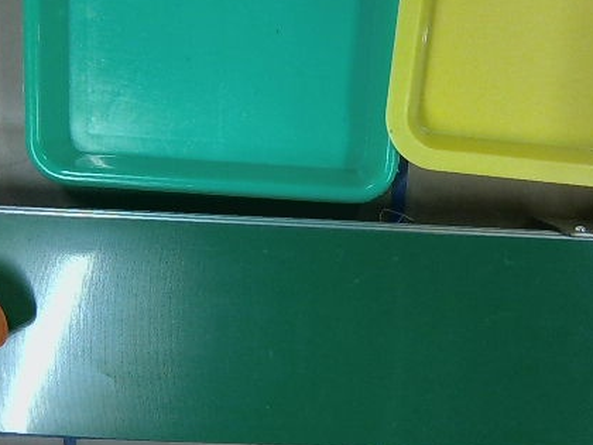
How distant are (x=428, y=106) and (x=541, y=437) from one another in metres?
0.236

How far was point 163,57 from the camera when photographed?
0.459 metres

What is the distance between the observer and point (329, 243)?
0.408 metres

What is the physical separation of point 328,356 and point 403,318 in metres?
0.054

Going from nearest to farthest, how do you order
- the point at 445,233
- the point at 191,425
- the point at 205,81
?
1. the point at 445,233
2. the point at 191,425
3. the point at 205,81

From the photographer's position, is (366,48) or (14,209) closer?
(14,209)

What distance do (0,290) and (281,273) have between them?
0.178 m

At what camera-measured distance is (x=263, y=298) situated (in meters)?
0.416

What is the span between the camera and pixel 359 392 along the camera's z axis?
1.390 ft

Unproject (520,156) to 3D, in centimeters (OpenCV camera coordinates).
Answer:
(15.1, -4.5, 44.1)

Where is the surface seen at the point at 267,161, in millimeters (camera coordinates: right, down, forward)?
(-20, -43, 469)

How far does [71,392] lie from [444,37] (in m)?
0.344

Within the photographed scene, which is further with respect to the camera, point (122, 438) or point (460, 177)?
point (460, 177)

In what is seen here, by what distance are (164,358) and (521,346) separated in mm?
230

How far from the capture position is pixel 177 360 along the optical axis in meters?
0.425

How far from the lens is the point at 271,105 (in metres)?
0.462

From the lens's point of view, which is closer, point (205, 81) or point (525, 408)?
point (525, 408)

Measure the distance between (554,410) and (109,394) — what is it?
0.957 ft

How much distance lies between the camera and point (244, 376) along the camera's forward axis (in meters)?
0.425

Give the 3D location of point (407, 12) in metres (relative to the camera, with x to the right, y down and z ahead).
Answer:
(0.071, -0.135, 0.422)

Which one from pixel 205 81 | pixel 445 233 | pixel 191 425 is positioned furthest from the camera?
pixel 205 81

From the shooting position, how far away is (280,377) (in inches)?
16.69

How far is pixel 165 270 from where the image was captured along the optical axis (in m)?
0.415
